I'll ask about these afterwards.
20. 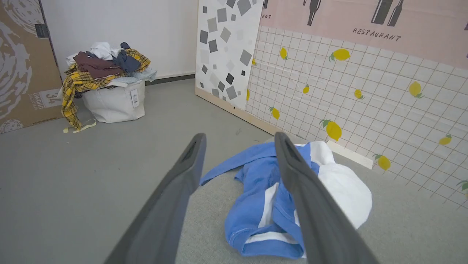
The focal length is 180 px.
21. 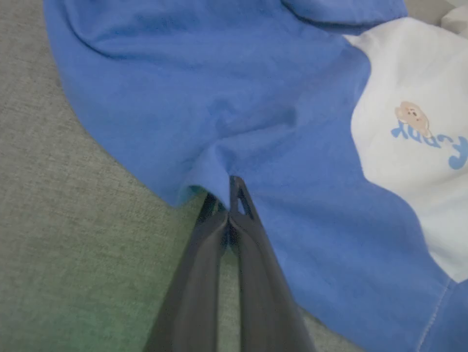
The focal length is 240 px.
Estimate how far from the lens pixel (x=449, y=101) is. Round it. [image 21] 17 centimeters
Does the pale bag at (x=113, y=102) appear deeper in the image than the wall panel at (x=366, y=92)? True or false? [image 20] true
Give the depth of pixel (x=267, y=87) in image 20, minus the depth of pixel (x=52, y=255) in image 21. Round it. 104 centimeters
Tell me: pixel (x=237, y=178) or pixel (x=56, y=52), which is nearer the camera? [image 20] pixel (x=237, y=178)
